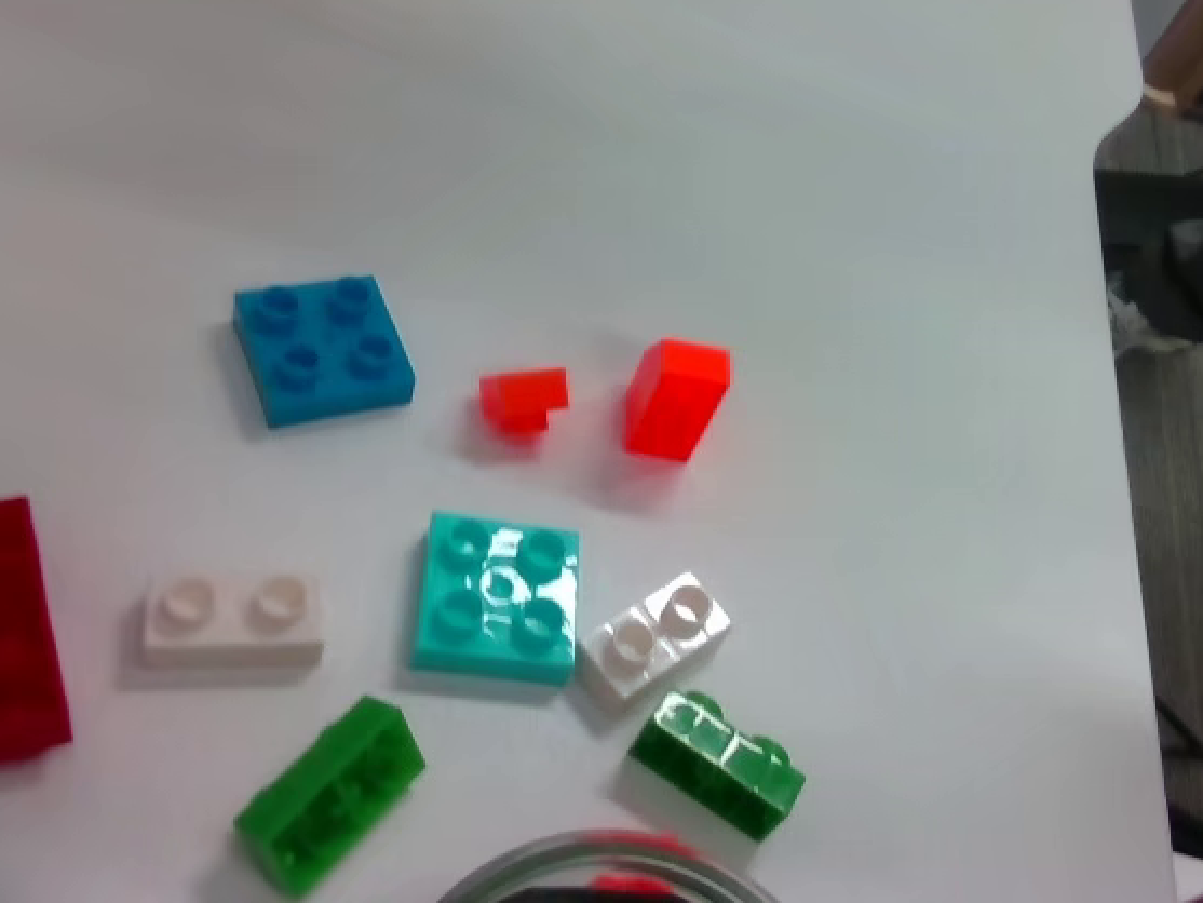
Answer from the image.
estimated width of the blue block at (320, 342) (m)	0.031
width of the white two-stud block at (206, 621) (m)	0.016
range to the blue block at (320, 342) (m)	0.287
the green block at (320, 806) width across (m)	0.018
